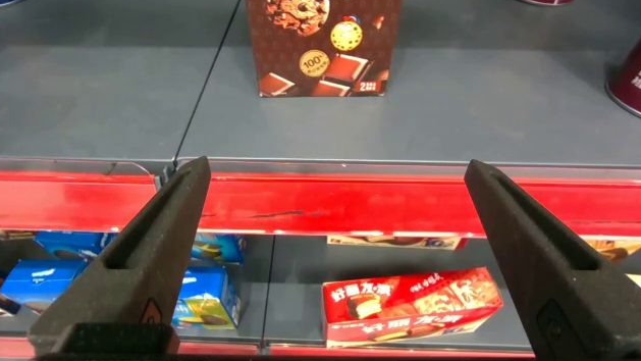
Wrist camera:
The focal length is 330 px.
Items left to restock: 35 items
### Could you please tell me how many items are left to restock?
35 items

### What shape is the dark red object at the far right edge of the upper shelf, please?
Cylindrical

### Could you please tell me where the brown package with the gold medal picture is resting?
On the upper grey shelf

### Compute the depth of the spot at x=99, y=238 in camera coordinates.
Around 489 millimetres.

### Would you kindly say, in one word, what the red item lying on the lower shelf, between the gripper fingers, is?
Box

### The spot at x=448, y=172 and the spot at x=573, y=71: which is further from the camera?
The spot at x=573, y=71.

